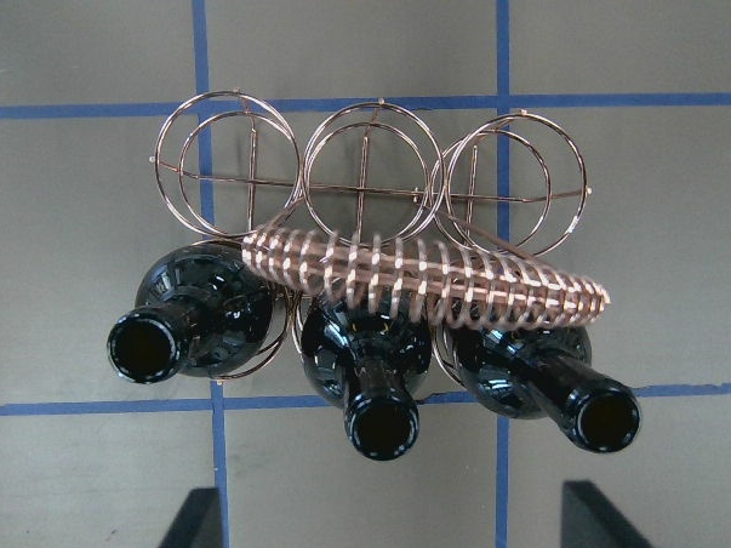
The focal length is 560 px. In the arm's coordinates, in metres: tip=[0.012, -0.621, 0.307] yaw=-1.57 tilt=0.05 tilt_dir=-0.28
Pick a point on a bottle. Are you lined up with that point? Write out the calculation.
Bottle: pixel (199, 321)
Where the gripper would land: (376, 442)
Gap right in the image ≈ -0.072 m
Gap up in the image ≈ 0.044 m
Image right, in the arm's axes = (cos(yaw), sin(yaw)) = (cos(-1.57), sin(-1.57)) = (0.001, -1.000)
Image up, in the arm's axes = (-sin(yaw), cos(yaw)) = (1.000, 0.001)
Move = gap right × image right + gap up × image up = -0.072 × (0.001, -1.000) + 0.044 × (1.000, 0.001) = (0.044, 0.072) m
Goal = tip + move = (0.012, -0.621) + (0.044, 0.072) = (0.056, -0.549) m
Length of the move = √(0.044² + 0.072²) = 0.084 m
Lined up (within 0.02 m)? 0.084 ≥ 0.02, so no
